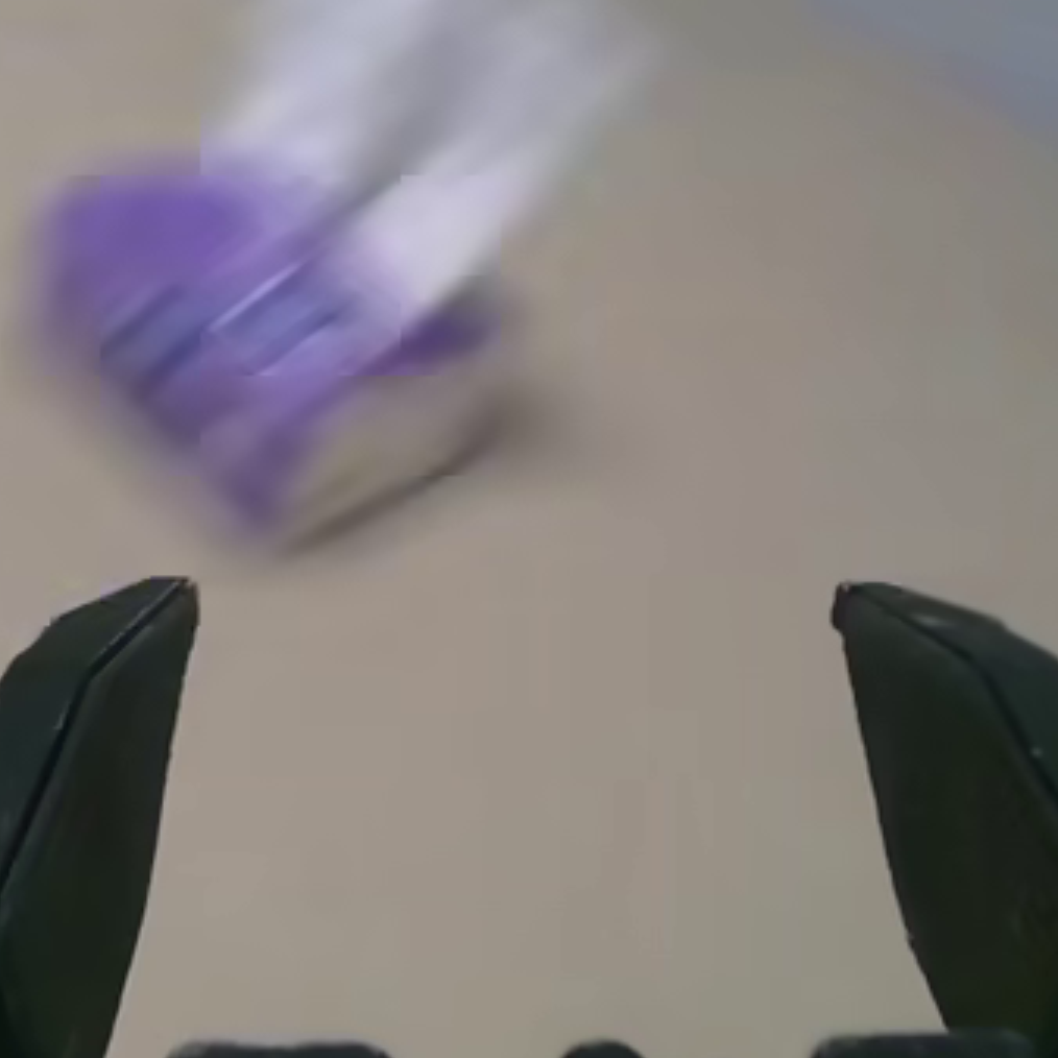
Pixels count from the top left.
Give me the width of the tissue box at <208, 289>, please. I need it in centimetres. 8.8
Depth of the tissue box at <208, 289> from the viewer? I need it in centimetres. 36.9
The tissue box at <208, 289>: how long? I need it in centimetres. 16.1
